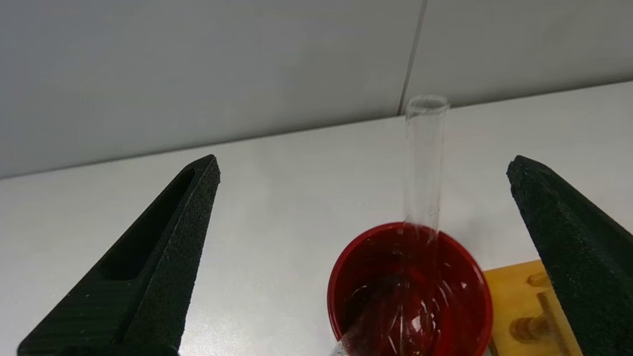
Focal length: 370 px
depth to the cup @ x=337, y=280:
7.5 inches
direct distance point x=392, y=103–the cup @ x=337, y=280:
8.0 inches
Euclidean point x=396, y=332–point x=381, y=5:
8.6 inches
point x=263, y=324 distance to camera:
10.5 inches
